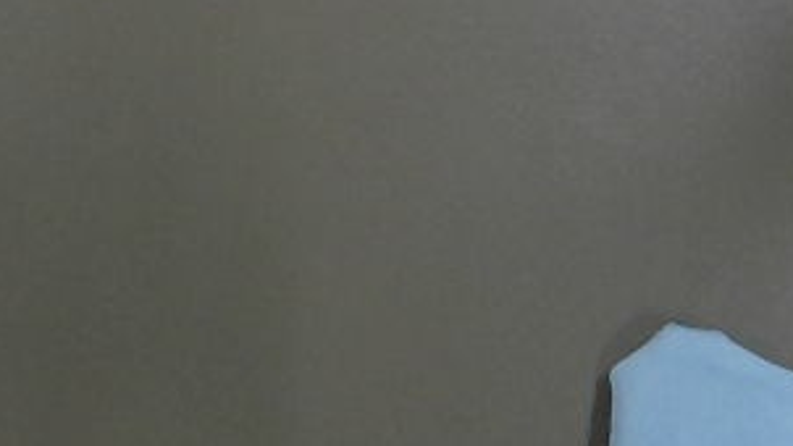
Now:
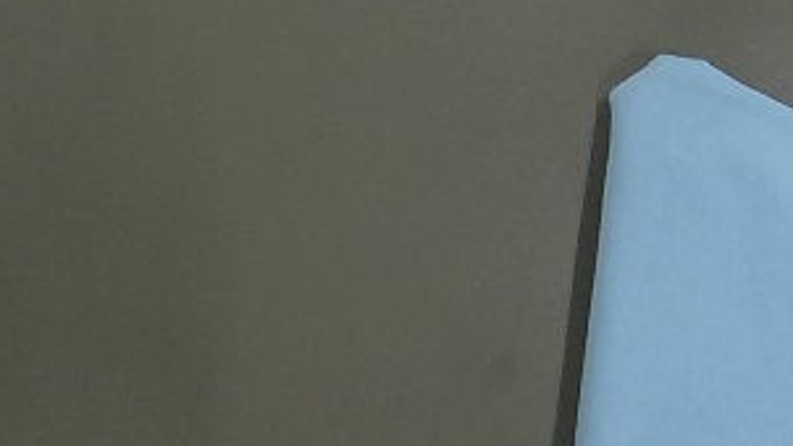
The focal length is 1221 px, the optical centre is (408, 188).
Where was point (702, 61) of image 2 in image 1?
[716, 333]
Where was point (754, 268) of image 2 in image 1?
out of view
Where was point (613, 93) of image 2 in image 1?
[614, 372]
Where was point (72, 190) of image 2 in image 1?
out of view
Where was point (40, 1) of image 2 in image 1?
out of view
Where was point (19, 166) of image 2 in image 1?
out of view
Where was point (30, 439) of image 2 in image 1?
out of view
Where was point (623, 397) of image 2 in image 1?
out of view
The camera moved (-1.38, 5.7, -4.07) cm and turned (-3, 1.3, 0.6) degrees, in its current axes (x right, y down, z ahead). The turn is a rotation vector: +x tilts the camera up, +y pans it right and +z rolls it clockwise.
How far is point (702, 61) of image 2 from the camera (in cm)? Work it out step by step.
Match in image 1: (716, 333)
Lens distortion: small
Corrected for the turn = (716, 333) rotated by (3, -1.3, -0.6) degrees = (686, 265)
Disparity in y = 265 - 61 = 204 px
Pixels from centre = 265 - 188 = 77 px
Depth = (focal length * move down - pixels from centre * move ahead) / disparity = (1221 * 5.7 - 77 * (-4.07)) / 204 = (6959.7 - (-313.39)) / 204 = 7273.09 / 204 = 35.7 cm
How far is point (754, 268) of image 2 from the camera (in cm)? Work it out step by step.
Match in image 1: out of view, so can't triangulate
Depth by eye ≈ 33.8 cm
